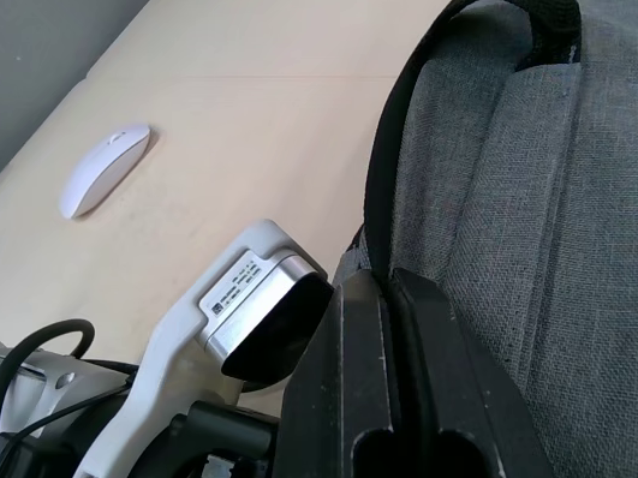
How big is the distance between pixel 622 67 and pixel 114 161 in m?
0.413

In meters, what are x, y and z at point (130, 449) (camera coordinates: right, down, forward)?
(-0.051, 0.057, 0.128)

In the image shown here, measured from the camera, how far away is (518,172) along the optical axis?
0.108m

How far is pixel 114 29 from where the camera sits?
72.1 centimetres

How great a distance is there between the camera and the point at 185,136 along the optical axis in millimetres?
427

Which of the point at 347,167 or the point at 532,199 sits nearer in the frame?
the point at 532,199

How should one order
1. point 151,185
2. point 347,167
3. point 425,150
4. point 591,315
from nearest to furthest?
point 591,315 < point 425,150 < point 347,167 < point 151,185

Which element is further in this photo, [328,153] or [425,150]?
[328,153]

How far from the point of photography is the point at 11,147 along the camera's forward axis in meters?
0.652

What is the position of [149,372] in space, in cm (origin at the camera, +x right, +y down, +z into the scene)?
(-4.9, 3.9, 13.7)

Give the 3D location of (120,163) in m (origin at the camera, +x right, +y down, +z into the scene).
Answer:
(-0.181, -0.069, 0.438)

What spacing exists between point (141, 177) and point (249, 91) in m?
0.122

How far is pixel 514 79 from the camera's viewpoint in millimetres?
125

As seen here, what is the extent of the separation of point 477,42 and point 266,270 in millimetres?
88

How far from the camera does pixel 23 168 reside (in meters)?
0.589

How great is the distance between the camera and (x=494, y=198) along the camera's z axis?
10.7cm

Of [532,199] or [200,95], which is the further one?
[200,95]

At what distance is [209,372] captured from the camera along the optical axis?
14.8cm

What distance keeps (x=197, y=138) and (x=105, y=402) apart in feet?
0.957

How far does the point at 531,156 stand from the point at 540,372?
5.1 centimetres

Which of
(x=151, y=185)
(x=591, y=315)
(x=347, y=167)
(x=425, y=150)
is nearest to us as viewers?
(x=591, y=315)

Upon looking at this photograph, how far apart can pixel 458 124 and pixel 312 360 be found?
0.263 ft

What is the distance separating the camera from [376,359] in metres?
0.066
